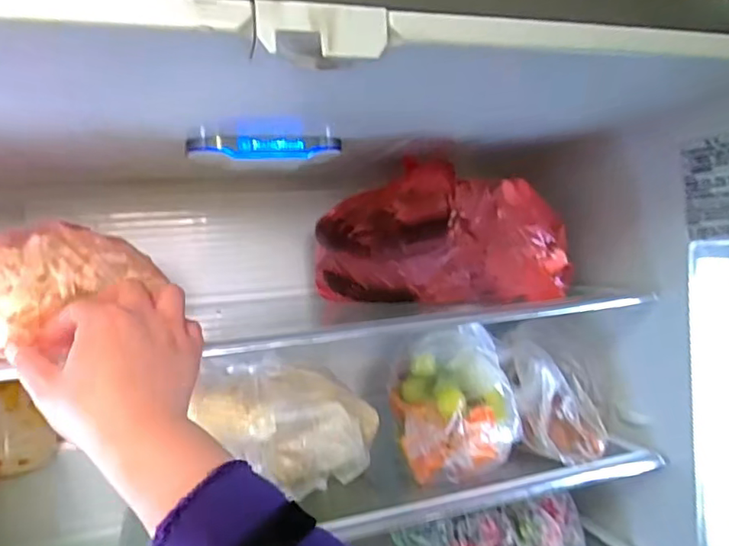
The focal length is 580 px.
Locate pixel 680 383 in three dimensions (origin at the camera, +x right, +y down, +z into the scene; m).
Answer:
(0.295, 0.103, 0.527)

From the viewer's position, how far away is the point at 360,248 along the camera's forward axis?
602 millimetres

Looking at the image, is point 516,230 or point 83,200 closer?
point 516,230

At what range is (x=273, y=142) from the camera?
0.53m

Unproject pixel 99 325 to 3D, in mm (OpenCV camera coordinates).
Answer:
(-158, 31, 351)

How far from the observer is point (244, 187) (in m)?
0.75

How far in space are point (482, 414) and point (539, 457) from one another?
7.9 centimetres

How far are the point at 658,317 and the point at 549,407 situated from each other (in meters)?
0.14

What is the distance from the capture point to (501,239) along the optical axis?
0.51 metres

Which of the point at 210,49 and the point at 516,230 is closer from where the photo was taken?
the point at 516,230

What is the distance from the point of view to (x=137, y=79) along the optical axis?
0.67m

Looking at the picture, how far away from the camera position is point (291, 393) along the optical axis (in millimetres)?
555

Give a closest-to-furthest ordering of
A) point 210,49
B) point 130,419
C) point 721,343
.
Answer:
point 130,419, point 721,343, point 210,49

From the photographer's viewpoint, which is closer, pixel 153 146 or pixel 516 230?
pixel 516 230

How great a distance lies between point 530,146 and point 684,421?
0.32 m

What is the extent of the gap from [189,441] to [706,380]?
1.430 ft

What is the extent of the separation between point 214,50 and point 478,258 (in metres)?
0.40

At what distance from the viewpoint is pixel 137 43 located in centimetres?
65.2

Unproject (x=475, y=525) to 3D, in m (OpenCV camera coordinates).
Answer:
(0.113, 0.256, 0.580)

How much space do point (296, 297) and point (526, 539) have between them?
0.41 metres

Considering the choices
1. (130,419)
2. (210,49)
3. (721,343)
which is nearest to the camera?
(130,419)

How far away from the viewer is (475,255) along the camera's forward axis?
52.3 centimetres

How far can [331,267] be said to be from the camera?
2.126ft
